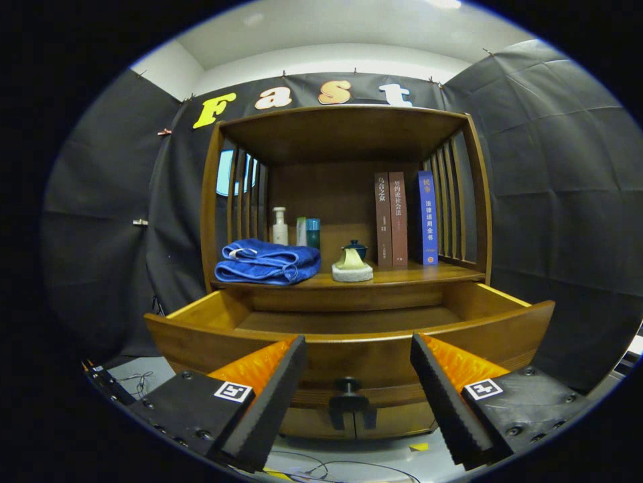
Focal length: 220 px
between point <459, 368> and the wooden cabinet at <344, 201> which is further from camera
If it isn't there, say "N/A".
Answer: The wooden cabinet at <344, 201>
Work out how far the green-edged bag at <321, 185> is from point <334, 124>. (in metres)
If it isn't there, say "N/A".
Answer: N/A
pale sponge-like block visible? Write 1 for yes and 0 for no.
Answer: 1
How far into the scene is the white pump bottle, counting from the camera? (in metres)
If it isn't there, say "N/A".
Answer: About 0.601 m
Locate a folded blue towel and estimate the distance from the camera (metres). If it isn't there, say "N/A".
Answer: <267, 261>, 0.386 m
Depth estimate for point <332, 153>, please. (in metres)
Answer: About 0.606 m
